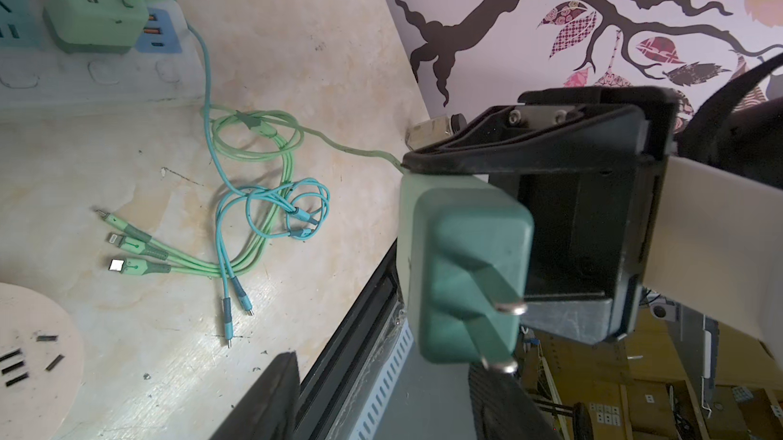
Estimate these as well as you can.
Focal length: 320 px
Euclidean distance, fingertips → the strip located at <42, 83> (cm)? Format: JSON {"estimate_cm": 25.4}
